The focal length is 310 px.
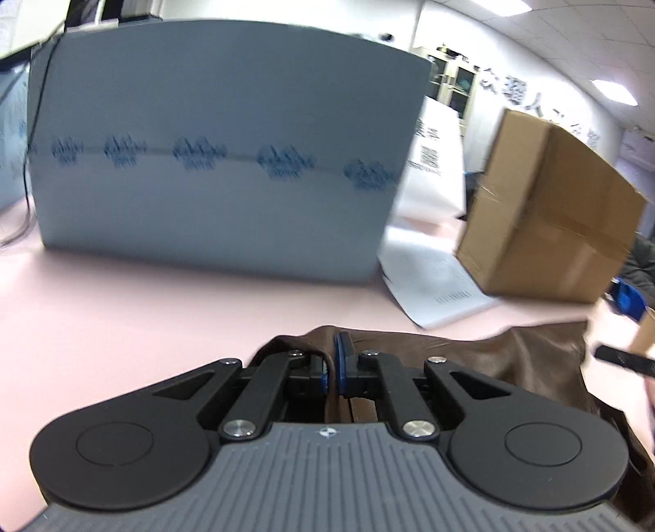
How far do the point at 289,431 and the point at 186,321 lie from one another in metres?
0.253

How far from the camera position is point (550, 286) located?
451 mm

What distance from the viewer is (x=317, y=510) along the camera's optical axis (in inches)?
1.54

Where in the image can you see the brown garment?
(511,360)

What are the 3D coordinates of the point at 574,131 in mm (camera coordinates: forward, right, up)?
(3516, 4097, 2244)

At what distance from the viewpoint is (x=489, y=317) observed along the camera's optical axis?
390 mm

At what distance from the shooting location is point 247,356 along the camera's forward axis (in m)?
0.261

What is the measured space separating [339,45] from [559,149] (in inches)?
12.76

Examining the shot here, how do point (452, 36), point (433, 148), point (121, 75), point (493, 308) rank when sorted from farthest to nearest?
point (452, 36), point (433, 148), point (493, 308), point (121, 75)

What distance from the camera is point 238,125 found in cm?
26.4

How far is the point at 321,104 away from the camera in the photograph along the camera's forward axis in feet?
0.865

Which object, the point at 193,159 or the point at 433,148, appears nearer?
the point at 193,159

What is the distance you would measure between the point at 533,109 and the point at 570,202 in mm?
4642

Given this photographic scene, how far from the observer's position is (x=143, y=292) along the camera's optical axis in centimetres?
29.2

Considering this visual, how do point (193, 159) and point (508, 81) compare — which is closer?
point (193, 159)

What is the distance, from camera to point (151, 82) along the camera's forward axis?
22.4cm

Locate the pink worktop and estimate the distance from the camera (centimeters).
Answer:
(143, 311), 27.1 centimeters

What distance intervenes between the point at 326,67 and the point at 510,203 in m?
0.322

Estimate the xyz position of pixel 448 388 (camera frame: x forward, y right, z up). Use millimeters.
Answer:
(72, 31, -32)
